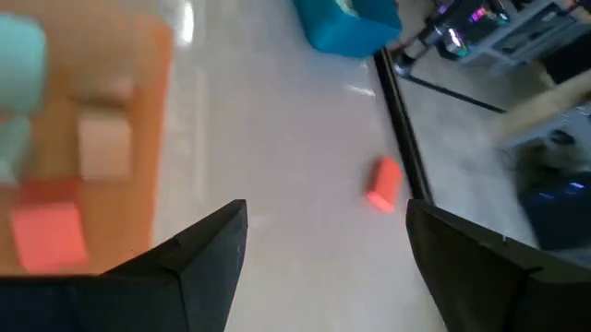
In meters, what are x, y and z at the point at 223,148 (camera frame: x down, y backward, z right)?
(-0.017, -0.275, -0.064)

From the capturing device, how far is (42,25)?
19.9 centimetres

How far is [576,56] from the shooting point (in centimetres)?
265.6

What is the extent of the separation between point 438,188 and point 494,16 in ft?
5.376

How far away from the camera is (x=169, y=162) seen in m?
0.245

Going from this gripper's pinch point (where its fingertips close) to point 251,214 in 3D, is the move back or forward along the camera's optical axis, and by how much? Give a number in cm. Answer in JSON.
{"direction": "forward", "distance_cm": 15.2}

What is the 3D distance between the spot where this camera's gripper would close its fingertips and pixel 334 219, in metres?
0.200

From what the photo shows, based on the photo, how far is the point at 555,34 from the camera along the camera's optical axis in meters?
2.578

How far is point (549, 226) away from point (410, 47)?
66.56 inches

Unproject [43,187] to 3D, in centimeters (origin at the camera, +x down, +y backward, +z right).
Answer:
(1.3, -18.6, -15.6)

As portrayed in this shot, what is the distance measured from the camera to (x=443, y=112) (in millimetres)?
2287

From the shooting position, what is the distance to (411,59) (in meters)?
2.181

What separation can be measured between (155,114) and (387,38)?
13.03 inches

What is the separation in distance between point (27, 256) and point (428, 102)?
95.04 inches

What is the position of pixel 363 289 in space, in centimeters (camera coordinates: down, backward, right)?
(11.7, -28.7, 6.6)

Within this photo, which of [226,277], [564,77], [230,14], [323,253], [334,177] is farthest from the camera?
[564,77]

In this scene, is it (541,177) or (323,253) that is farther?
(541,177)

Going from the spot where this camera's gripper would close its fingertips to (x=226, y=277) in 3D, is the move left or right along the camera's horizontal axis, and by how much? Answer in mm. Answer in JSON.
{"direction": "left", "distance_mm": 30}

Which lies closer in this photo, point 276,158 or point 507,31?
point 276,158

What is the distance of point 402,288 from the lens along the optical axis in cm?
31.0

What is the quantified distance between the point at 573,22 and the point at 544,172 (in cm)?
125.9

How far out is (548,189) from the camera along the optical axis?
2277 mm

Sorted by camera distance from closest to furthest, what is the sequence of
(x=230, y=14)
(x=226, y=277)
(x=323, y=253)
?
(x=226, y=277)
(x=323, y=253)
(x=230, y=14)

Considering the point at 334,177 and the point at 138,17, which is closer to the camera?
the point at 138,17

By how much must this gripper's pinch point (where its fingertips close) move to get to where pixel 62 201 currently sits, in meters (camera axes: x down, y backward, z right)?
(0.002, -0.065, -0.145)

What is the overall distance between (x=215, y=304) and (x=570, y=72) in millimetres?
3709

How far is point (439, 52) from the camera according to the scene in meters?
2.722
